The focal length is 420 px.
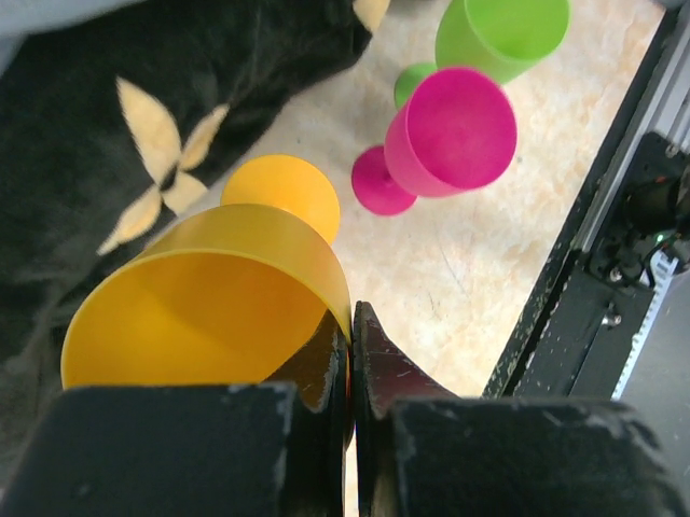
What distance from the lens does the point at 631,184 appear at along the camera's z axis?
1.644 feet

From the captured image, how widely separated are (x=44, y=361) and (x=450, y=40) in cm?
38.2

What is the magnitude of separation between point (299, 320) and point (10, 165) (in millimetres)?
177

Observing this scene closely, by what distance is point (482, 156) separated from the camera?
1.011 feet

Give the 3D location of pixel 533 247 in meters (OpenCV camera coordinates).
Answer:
(0.208, -0.014, 0.478)

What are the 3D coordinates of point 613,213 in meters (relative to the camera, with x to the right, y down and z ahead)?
(0.312, -0.054, 0.494)

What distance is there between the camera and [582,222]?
494mm

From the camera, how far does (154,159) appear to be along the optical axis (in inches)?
11.00

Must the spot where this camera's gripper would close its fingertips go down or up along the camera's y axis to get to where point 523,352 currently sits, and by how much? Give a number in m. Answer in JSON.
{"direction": "down", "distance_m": 0.087}

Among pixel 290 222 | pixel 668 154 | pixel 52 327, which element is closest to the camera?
pixel 290 222

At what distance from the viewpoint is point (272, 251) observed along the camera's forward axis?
112 mm

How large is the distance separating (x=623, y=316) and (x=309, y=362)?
1.717ft

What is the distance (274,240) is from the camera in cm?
11.9

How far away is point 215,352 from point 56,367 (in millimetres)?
238

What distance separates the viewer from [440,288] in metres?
0.452

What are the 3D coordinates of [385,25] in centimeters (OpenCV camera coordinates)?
(3.7, -25.0, 44.6)

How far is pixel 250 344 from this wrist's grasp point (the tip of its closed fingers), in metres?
0.052

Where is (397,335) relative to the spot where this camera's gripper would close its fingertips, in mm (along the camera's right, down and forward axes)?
(48, 60, 290)

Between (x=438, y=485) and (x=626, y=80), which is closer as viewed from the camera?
(x=438, y=485)

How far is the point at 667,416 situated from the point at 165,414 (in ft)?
2.126

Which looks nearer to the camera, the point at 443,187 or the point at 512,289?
the point at 443,187

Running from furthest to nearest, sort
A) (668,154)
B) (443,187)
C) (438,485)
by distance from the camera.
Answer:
(668,154)
(443,187)
(438,485)

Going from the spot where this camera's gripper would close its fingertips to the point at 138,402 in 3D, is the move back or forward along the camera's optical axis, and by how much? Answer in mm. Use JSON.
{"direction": "back", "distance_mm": 115}

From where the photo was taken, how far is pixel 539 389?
471mm

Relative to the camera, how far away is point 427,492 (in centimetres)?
2.9

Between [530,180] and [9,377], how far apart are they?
1.659 ft

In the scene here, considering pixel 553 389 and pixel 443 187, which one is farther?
pixel 553 389
